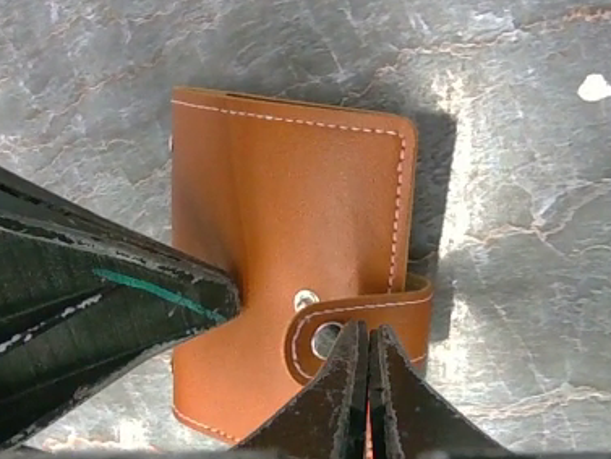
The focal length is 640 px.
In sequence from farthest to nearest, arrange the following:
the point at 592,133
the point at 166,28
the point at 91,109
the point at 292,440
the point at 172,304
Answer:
the point at 91,109
the point at 166,28
the point at 172,304
the point at 592,133
the point at 292,440

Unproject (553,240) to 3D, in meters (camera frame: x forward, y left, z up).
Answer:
(0.153, -0.062, -0.003)

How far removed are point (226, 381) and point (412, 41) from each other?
11.1 centimetres

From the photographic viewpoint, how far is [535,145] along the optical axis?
0.496 feet

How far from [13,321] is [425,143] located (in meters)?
0.108

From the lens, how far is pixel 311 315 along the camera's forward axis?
15.5 centimetres

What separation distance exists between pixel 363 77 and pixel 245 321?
7.7 centimetres

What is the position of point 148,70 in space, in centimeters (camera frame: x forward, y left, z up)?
(20.9, 4.9, 5.0)

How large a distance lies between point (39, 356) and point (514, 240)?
120 mm

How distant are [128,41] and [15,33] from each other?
0.053 metres

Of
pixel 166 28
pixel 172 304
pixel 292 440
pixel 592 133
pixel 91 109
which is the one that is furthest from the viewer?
pixel 91 109

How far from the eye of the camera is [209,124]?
0.585ft

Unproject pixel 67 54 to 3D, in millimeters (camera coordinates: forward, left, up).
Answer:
(225, 79, 58)

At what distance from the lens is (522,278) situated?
6.25 inches

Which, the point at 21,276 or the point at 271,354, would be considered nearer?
the point at 21,276

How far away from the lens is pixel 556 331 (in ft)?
0.514

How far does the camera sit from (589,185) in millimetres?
146

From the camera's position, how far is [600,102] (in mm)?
142

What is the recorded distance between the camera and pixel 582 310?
15.2cm

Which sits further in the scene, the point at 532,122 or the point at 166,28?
the point at 166,28

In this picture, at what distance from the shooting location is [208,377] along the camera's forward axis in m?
0.197

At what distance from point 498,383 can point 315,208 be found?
0.069 meters
